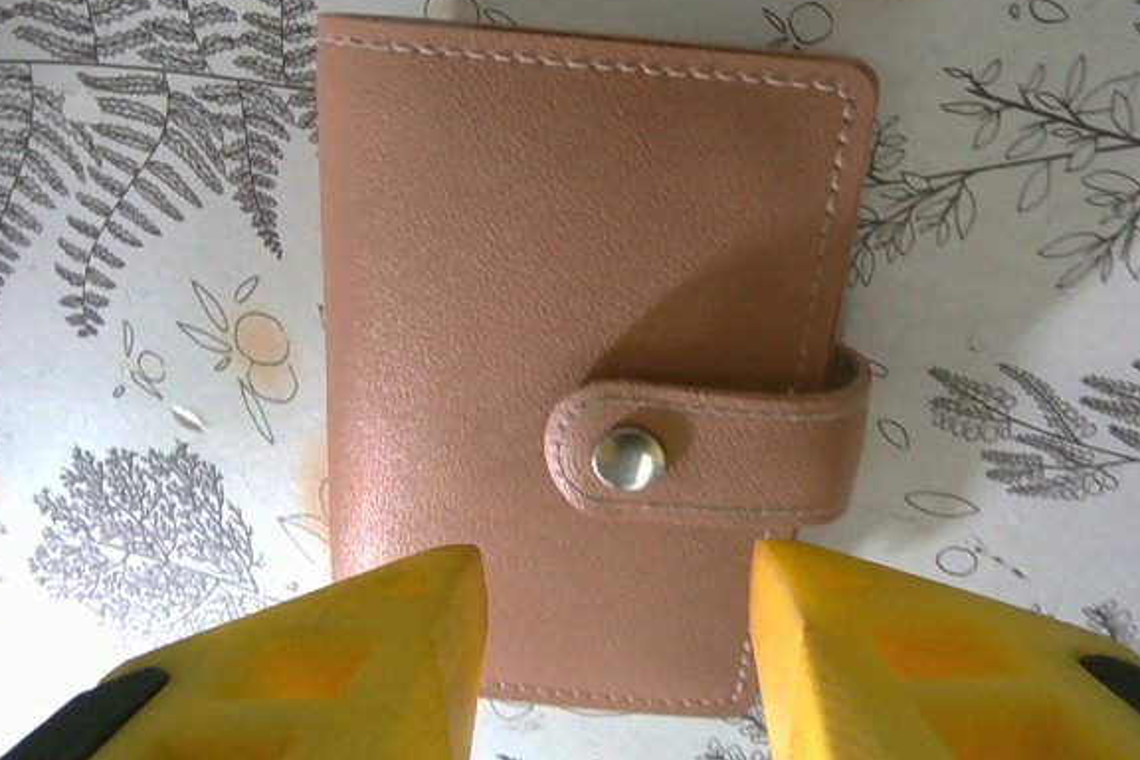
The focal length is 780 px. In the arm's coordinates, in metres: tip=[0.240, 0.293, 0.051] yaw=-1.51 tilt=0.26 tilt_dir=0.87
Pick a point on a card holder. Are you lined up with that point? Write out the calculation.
Card holder: pixel (565, 248)
Spot straight below the gripper: (636, 519)
Offset right in the image ≈ -0.009 m
Offset up in the image ≈ 0.038 m
Image right, in the arm's axes = (cos(yaw), sin(yaw)) = (cos(-1.51), sin(-1.51)) = (0.061, -0.998)
Image up, in the arm's axes = (-sin(yaw), cos(yaw)) = (0.998, 0.061)
Move = offset right × image right + offset up × image up = -0.009 × (0.061, -0.998) + 0.038 × (0.998, 0.061) = (0.037, 0.011) m
New position = tip + move = (0.240, 0.293) + (0.037, 0.011) = (0.277, 0.304) m
Length of the move = √(0.037² + 0.011²) = 0.039 m
Lined up (within 0.02 m)? 0.039 ≥ 0.02, so no
